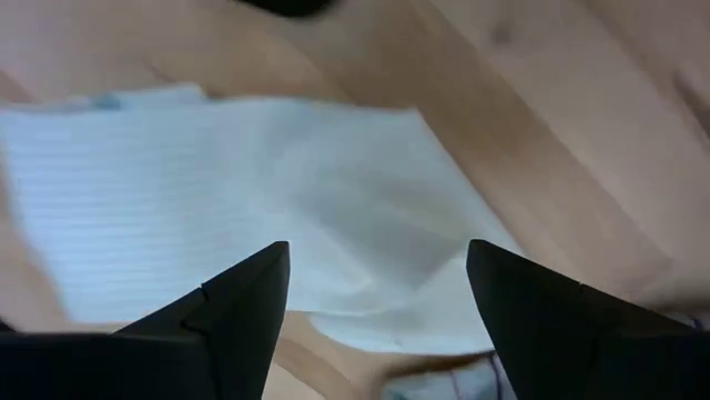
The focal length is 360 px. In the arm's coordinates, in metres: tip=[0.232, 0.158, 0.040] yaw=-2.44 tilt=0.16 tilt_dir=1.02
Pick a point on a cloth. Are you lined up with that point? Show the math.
Cloth: at (163, 181)
Where the gripper would land: (395, 201)
Error right in the image ≈ -0.103 m
Error up in the image ≈ 0.003 m
Image right, in the arm's axes = (cos(yaw), sin(yaw)) = (cos(-2.44), sin(-2.44)) = (-0.764, -0.645)
Image up, in the arm's axes = (-sin(yaw), cos(yaw)) = (0.645, -0.764)
Move = error right * image right + error up * image up = -0.103 * (-0.764, -0.645) + 0.003 * (0.645, -0.764) = (0.081, 0.064) m
Goal = tip + move = (0.232, 0.158) + (0.081, 0.064) = (0.313, 0.222) m
Distance to move = sqrt(0.081^2 + 0.064^2) = 0.103 m
Lined up (within 0.02 m)? 0.103 >= 0.02, so no
